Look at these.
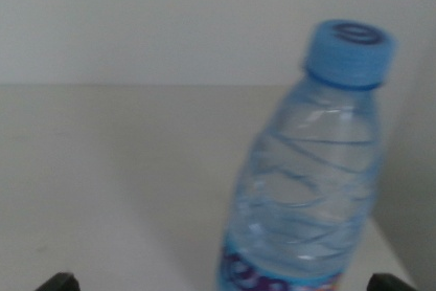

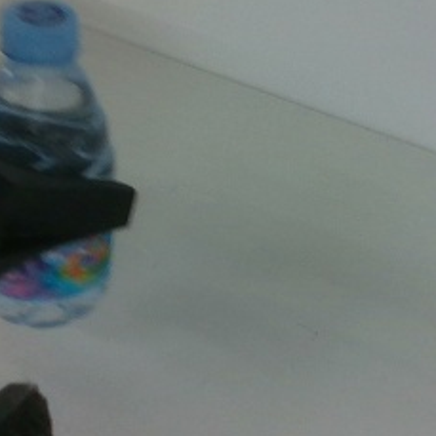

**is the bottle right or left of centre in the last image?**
left

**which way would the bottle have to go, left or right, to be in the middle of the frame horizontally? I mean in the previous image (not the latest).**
left

